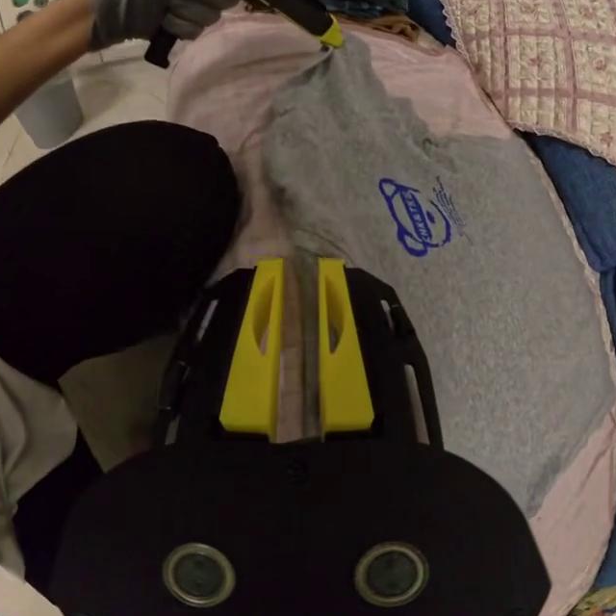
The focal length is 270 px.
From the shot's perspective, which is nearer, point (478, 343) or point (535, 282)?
point (478, 343)

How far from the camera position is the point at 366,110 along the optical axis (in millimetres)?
282

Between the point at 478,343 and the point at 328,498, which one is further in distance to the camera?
the point at 478,343

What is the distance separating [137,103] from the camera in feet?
2.657

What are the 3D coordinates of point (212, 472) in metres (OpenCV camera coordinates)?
(-0.020, 0.035, 0.050)

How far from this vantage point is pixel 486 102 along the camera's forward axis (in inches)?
16.31

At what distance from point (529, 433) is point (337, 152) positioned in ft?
1.349

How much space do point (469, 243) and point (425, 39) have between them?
65.6cm

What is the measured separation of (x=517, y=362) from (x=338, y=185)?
0.294 m

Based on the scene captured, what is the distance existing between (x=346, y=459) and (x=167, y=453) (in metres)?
0.039

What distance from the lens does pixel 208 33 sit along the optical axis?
299 millimetres

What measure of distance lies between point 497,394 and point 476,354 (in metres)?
0.055

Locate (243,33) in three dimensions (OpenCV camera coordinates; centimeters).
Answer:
(-11.7, -46.1, 29.4)

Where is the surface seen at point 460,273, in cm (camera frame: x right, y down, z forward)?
(17.0, -3.3, 26.9)

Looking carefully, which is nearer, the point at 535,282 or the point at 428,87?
the point at 535,282

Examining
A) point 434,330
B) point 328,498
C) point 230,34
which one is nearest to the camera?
point 328,498

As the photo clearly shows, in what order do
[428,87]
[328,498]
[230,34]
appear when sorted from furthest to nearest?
[428,87]
[230,34]
[328,498]

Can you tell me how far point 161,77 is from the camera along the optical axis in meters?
0.849

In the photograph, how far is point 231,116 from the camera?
262mm

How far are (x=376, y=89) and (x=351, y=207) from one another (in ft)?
0.753

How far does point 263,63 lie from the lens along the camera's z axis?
28.1cm

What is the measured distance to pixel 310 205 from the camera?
0.744 ft

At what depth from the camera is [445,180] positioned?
29.6 cm
